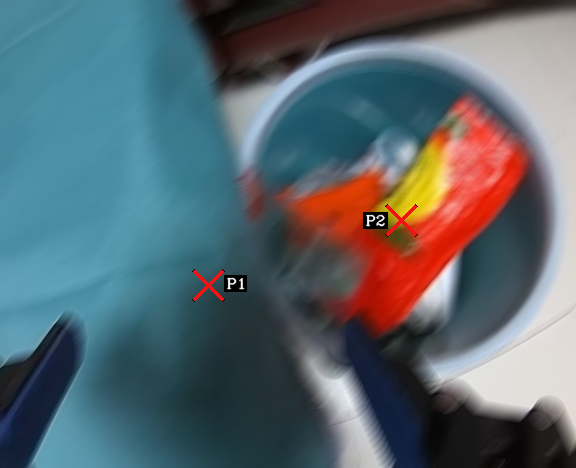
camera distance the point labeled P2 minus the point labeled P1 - 9.3 cm
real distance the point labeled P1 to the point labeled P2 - 15.4 cm
